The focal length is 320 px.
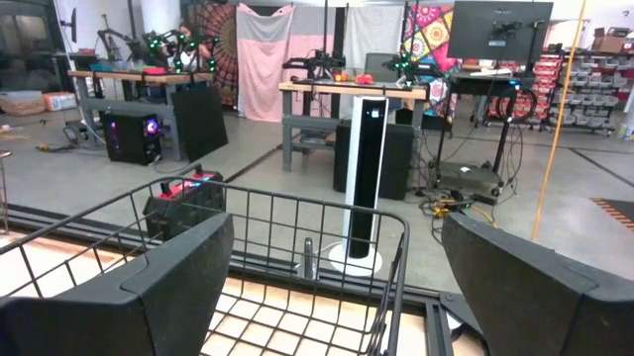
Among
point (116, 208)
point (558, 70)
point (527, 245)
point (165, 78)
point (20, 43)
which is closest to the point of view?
point (527, 245)

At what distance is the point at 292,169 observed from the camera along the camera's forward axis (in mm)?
3192

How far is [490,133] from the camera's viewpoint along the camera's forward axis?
14.583 ft

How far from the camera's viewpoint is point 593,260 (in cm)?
192.6

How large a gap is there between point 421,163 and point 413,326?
2833mm

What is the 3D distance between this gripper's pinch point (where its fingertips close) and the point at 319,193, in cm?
256.7

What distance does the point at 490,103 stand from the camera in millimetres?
4685

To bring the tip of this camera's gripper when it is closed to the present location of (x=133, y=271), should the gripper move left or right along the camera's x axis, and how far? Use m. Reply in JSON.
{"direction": "left", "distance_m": 0.048}

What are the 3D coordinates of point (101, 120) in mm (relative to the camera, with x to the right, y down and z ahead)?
(-2101, -548, 3133)

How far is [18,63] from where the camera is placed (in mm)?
4253

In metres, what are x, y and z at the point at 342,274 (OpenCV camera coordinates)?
(0.032, 0.116, 0.380)

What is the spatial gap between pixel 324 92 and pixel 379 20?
2527mm

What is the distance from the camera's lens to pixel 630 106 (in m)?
4.603

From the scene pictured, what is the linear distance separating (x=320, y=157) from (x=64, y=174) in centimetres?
243.1

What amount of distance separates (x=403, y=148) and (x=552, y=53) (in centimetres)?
374.9

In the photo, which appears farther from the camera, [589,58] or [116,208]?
[589,58]

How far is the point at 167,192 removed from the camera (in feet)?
5.283

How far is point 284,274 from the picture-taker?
0.373 metres

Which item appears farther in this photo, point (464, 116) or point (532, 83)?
point (464, 116)

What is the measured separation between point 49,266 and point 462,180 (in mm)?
3036

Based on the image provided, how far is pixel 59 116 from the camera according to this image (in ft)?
14.858

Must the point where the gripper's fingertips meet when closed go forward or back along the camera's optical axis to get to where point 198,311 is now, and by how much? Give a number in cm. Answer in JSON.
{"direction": "back", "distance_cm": 2.8}

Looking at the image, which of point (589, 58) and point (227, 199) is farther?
point (589, 58)

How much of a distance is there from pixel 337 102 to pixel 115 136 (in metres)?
2.379

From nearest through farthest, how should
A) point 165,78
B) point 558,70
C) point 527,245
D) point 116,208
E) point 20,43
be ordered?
1. point 527,245
2. point 116,208
3. point 165,78
4. point 20,43
5. point 558,70

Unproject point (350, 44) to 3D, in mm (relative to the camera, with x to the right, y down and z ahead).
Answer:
(476, -1806, 4388)

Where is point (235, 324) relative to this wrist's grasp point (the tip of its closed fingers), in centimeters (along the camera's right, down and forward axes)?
(-9.2, 13.3, 21.7)
